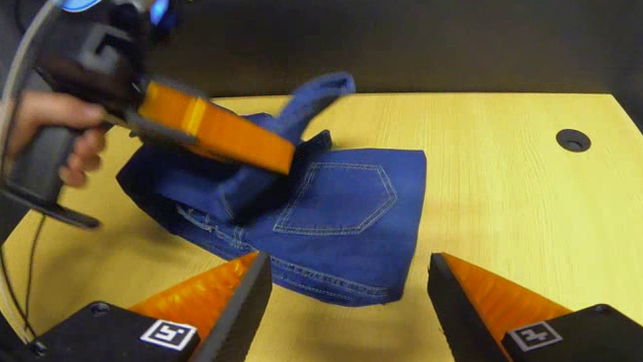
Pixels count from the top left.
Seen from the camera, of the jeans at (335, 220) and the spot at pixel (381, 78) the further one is the spot at pixel (381, 78).
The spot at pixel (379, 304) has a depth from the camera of 10.8 inches.
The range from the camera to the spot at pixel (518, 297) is 3.9 inches.
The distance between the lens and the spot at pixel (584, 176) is 11.8 inches.
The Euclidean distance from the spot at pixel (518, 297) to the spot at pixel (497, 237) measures 8.8 inches.
